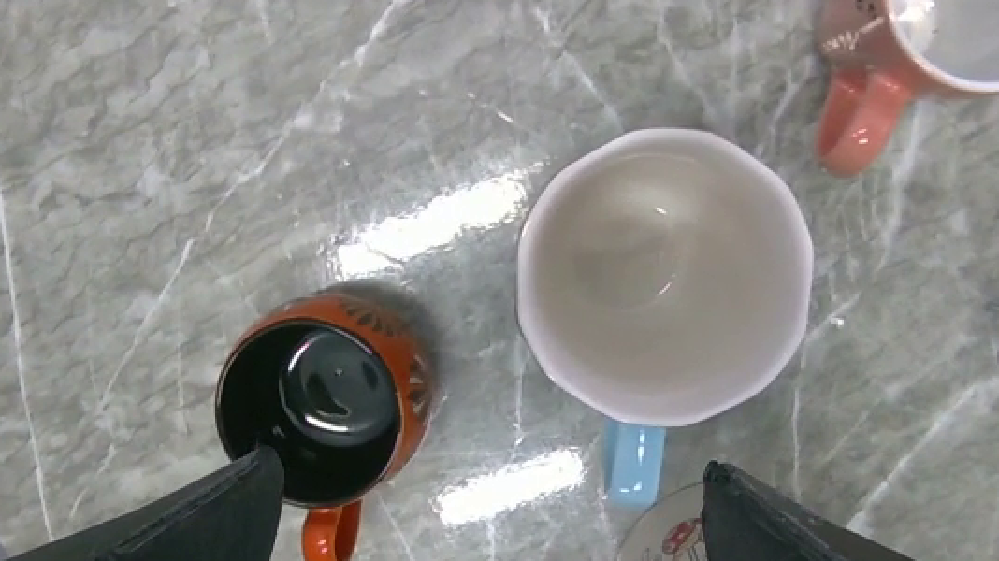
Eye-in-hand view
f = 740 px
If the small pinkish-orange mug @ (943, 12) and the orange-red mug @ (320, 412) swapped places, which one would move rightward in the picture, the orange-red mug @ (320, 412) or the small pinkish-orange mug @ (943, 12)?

the orange-red mug

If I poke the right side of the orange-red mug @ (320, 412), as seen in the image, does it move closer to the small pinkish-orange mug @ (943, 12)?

no

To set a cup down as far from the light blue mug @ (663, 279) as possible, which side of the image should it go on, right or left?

left

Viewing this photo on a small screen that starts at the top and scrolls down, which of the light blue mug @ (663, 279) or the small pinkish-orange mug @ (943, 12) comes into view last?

the light blue mug

